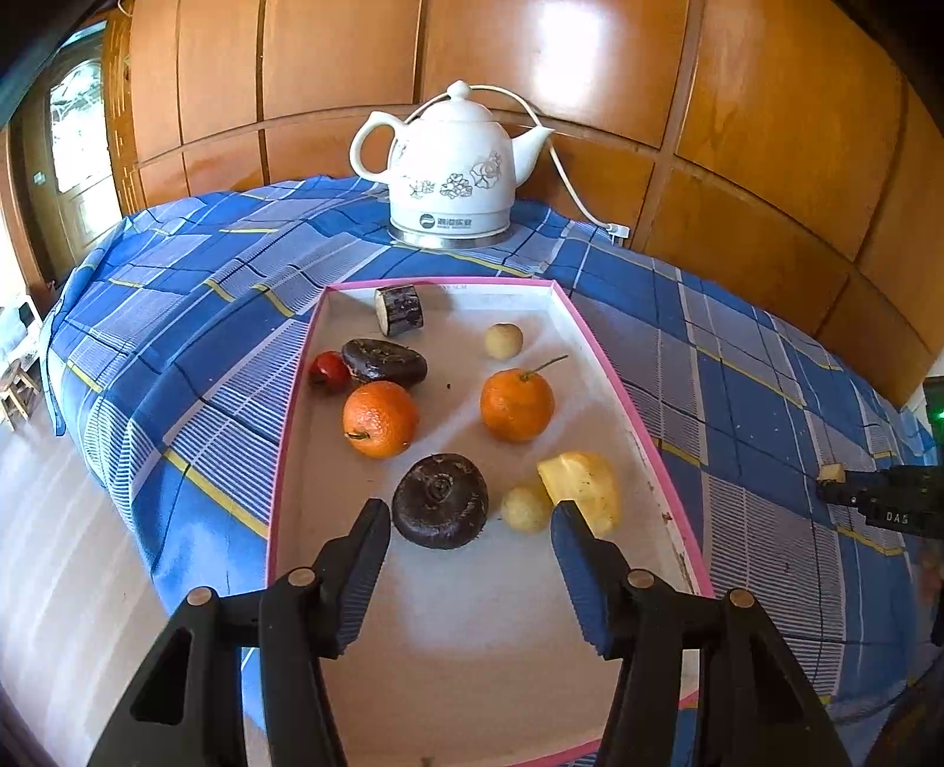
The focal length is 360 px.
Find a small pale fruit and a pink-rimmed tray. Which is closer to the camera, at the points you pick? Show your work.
Small pale fruit: pixel (502, 339), depth ≈ 23.9 cm
Pink-rimmed tray: pixel (470, 664), depth ≈ 12.7 cm
Depths: 12.7 < 23.9
Closer: pink-rimmed tray
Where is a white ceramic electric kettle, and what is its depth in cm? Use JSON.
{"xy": [454, 174], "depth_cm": 31.3}
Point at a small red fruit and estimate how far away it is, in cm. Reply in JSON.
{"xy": [329, 371], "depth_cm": 20.4}
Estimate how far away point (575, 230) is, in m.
0.47
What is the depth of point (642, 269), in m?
0.41
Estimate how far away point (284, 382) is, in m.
0.23
